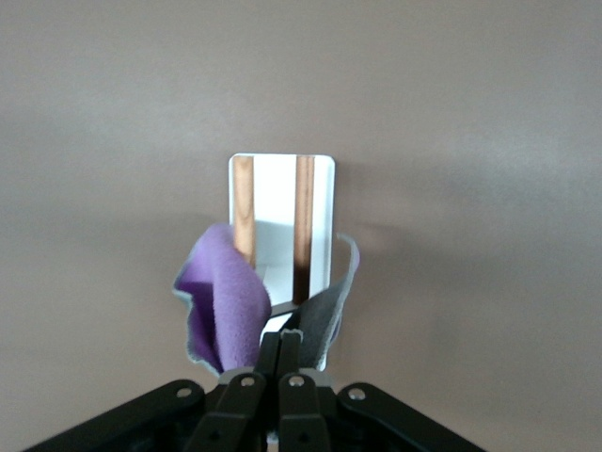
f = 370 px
Seen from the camera, the point at <295, 72> lies at a depth of 14.1 inches.
The direct distance between the point at <295, 72> and the point at <212, 219> works out to 6.8 inches.
The point at <521, 67> lies at roughly 13.8 inches from the camera.
